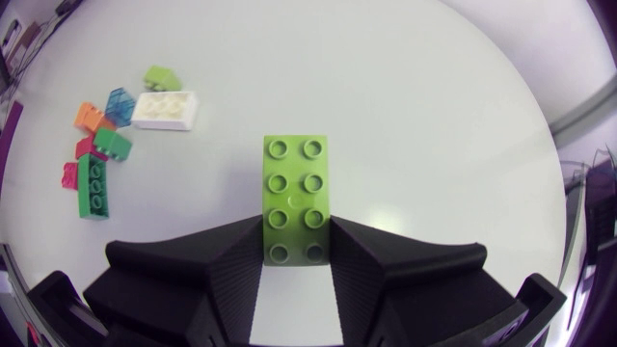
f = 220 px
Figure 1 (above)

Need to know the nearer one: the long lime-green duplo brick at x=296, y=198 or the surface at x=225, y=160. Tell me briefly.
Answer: The long lime-green duplo brick at x=296, y=198, it seems.
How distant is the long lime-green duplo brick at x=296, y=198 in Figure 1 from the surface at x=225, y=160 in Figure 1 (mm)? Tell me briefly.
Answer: The distance is about 104 mm.
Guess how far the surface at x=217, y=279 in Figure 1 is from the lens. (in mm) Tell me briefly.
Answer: It's about 47 mm away.
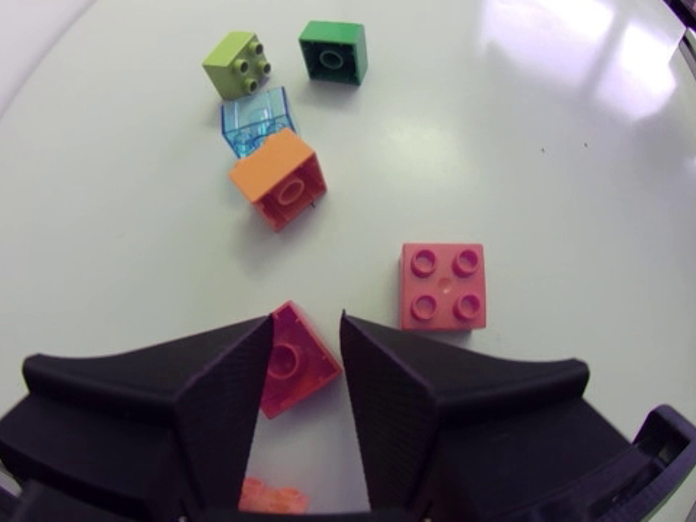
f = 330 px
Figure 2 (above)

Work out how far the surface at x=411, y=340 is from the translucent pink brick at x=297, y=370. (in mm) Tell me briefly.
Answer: approx 51 mm
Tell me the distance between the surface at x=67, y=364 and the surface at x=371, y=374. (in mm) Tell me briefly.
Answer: Roughly 72 mm in a straight line.
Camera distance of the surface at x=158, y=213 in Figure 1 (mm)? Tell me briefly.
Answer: Its depth is about 162 mm.
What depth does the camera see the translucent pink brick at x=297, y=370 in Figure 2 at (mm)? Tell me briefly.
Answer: Estimated at 116 mm.
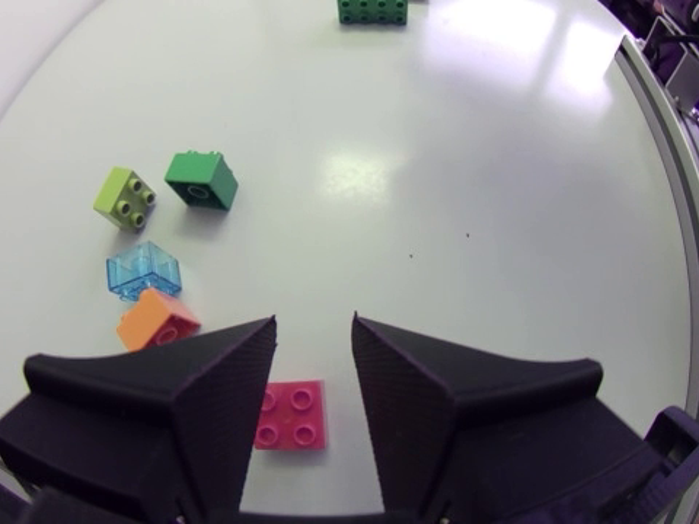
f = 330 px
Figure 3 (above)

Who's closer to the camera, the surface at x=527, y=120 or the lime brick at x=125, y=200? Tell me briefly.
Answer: The lime brick at x=125, y=200 is in front.
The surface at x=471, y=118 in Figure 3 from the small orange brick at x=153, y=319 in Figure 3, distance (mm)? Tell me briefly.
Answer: Looks like 227 mm.
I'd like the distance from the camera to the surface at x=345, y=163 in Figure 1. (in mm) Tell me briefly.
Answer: I'd say 188 mm.
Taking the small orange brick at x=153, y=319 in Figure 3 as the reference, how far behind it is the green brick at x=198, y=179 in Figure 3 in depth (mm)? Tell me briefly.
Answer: 24 mm farther.
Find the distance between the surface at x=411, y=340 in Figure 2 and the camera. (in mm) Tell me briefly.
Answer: Somewhere near 85 mm.
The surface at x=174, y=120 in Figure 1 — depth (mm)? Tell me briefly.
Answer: The depth is 170 mm.
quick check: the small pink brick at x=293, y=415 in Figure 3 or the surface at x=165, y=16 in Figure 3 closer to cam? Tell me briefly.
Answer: Should be the small pink brick at x=293, y=415 in Figure 3.
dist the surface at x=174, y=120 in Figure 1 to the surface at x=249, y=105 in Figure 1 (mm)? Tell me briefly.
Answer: 72 mm
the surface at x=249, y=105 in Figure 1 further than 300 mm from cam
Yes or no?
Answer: no
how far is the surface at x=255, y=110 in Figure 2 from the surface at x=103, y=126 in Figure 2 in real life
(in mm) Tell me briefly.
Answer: Around 155 mm.
